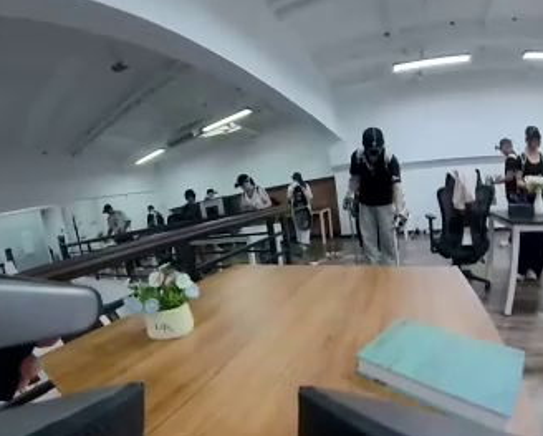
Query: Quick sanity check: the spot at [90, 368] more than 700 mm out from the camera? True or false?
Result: False.
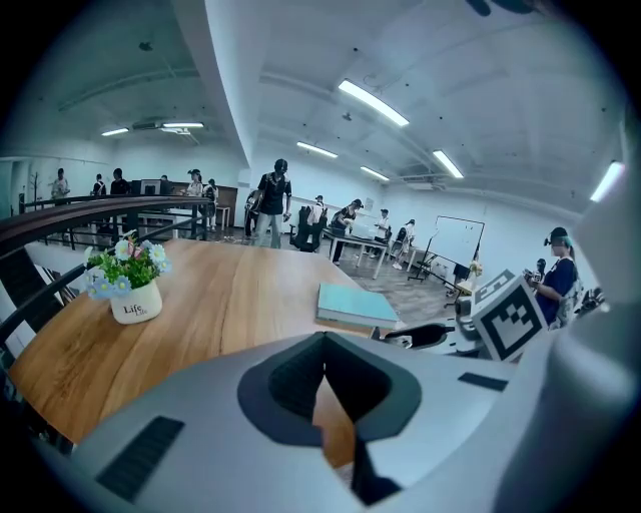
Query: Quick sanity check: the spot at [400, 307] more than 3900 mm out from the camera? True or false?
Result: False.
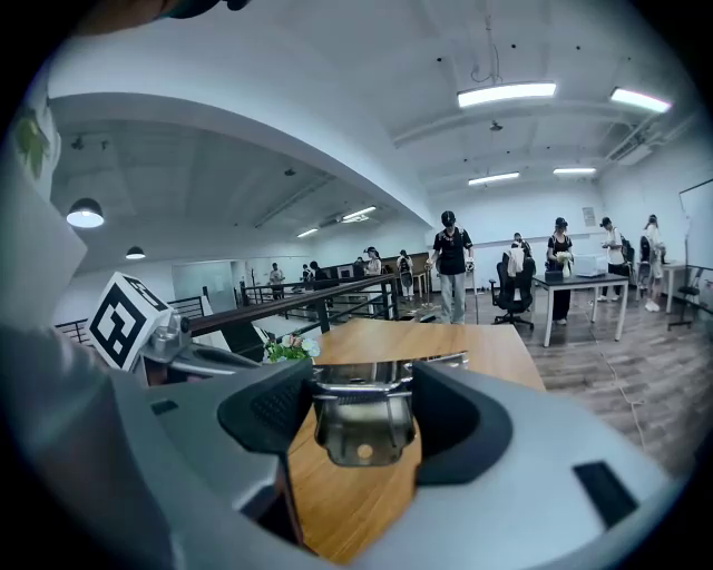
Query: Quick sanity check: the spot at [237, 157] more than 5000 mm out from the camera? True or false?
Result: False.
